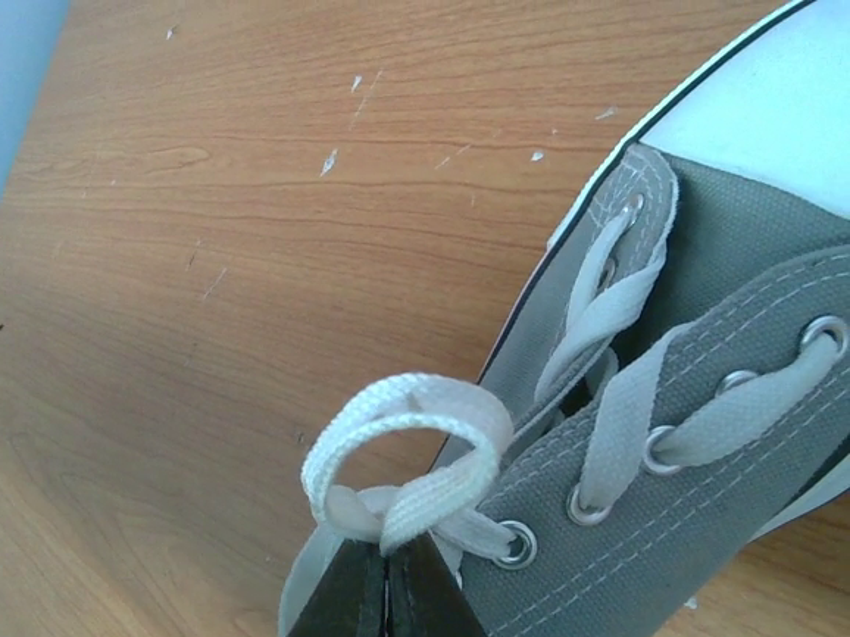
To aim the arm at the small grey canvas sneaker, jog it 4.8 cm right and 1.7 cm up.
The camera depth at the small grey canvas sneaker is 10.2 cm.
